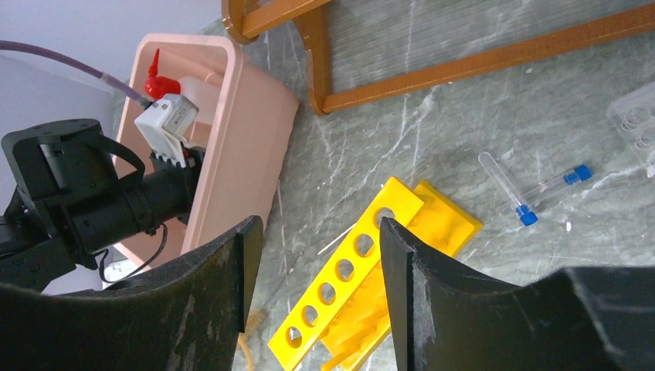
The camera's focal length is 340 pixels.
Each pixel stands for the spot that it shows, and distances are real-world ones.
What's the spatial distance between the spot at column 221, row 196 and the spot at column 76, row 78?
654 millimeters

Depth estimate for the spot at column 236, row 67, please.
348 millimeters

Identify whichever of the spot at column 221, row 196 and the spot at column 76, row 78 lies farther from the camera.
the spot at column 76, row 78

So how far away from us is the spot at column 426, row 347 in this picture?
74 millimeters

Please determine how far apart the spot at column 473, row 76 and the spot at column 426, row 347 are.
344 millimeters

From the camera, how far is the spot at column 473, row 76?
356 millimeters

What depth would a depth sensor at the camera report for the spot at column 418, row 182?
378 millimeters

